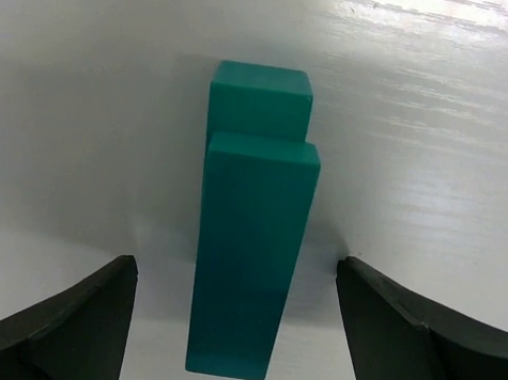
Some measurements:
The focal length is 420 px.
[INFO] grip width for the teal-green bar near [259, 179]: 2.5 cm
